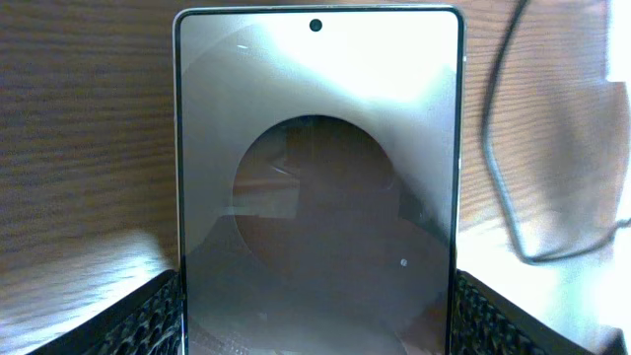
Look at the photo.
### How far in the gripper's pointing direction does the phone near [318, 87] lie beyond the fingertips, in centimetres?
Roughly 1.4 cm ahead of the tips.

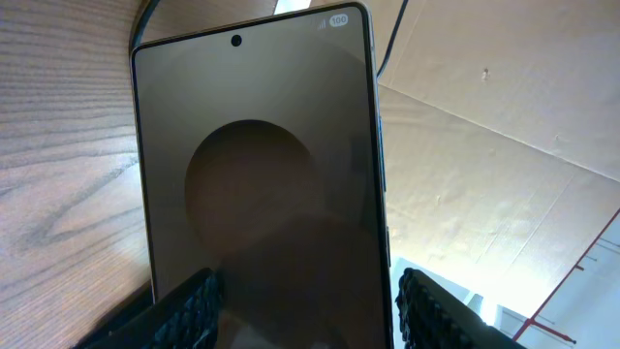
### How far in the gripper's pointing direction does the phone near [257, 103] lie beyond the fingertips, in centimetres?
Roughly 1.4 cm ahead of the tips.

